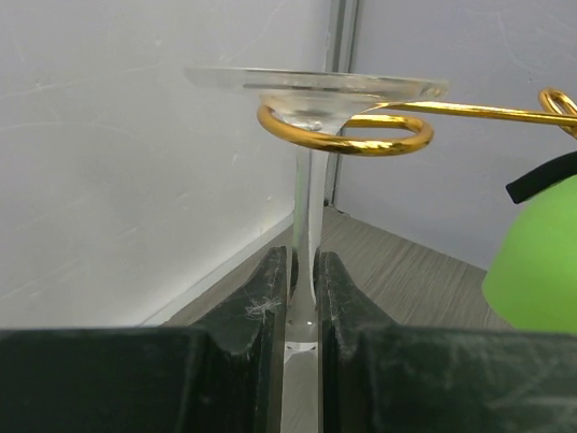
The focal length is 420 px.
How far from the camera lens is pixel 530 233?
0.894ft

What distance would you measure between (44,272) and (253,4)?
0.30 m

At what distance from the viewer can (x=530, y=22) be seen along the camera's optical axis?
1.426ft

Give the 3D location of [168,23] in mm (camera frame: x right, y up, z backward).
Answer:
(-96, 155, -338)

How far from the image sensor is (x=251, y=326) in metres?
0.08

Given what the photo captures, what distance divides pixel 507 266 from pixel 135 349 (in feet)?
0.99

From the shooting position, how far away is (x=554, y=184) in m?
0.17

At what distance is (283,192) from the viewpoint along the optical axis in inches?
23.23

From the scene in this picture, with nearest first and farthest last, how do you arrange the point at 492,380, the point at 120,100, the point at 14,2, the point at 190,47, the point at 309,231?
1. the point at 492,380
2. the point at 309,231
3. the point at 14,2
4. the point at 120,100
5. the point at 190,47

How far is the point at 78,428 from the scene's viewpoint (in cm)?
3.0

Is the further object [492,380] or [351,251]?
[351,251]

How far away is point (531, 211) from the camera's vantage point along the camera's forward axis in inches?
10.96

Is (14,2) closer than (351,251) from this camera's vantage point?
Yes

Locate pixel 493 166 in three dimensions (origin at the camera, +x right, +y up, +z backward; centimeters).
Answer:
(25.9, 6.4, -51.8)

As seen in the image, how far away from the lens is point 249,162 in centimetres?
49.8

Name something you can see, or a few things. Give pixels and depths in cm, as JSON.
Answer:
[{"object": "lime-green plastic goblet", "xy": [563, 258], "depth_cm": 25.5}]

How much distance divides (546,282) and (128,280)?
347 mm

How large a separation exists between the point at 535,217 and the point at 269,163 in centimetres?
32.9
